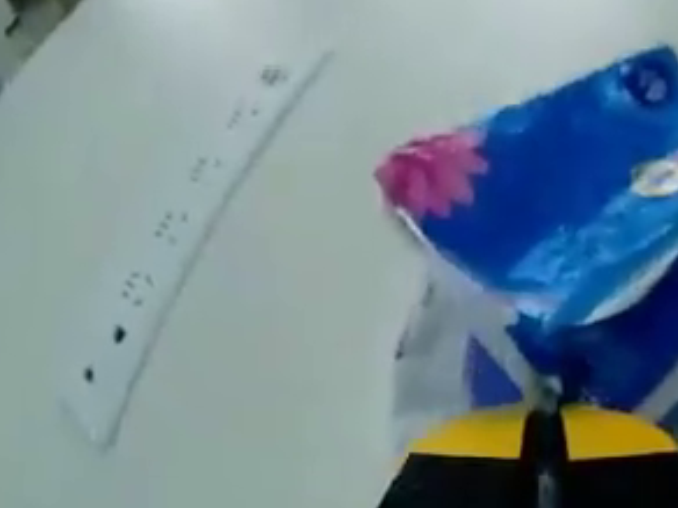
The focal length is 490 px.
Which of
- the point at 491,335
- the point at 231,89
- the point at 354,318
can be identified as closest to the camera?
the point at 491,335

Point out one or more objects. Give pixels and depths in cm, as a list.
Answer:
- blue tissue pack (600, 214): 12.2 cm
- power strip (182, 244): 28.6 cm

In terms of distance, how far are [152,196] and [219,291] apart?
104 millimetres

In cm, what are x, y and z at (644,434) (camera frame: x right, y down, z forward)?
(5.5, 3.7, 7.7)

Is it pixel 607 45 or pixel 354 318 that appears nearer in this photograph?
pixel 354 318

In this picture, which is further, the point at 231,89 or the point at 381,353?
the point at 231,89

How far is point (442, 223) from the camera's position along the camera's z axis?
12.7cm

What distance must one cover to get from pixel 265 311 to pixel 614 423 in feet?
0.597

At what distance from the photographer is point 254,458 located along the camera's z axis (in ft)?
0.682

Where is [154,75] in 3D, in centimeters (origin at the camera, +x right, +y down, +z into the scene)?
(-18.1, -14.8, 41.1)

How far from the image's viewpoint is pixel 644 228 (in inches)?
4.42

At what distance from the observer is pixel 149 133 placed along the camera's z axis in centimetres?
36.1

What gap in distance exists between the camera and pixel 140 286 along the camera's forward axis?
11.11 inches

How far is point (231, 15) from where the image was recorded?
423mm

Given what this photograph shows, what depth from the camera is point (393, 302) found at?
22.1cm

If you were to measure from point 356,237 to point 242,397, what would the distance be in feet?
0.316

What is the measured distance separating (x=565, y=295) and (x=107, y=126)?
1.327 feet

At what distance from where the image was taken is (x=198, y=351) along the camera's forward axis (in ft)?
0.806
